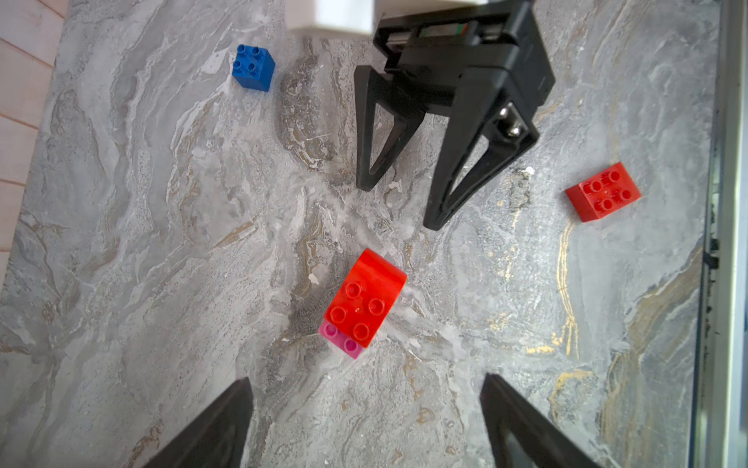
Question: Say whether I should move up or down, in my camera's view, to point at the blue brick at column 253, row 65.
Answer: up

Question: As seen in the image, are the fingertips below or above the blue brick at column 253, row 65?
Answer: below

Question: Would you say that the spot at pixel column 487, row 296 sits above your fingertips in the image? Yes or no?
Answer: yes

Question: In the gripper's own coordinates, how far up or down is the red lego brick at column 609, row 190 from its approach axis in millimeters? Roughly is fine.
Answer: up: 24 mm

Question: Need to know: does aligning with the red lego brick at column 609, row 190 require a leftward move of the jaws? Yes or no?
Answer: no

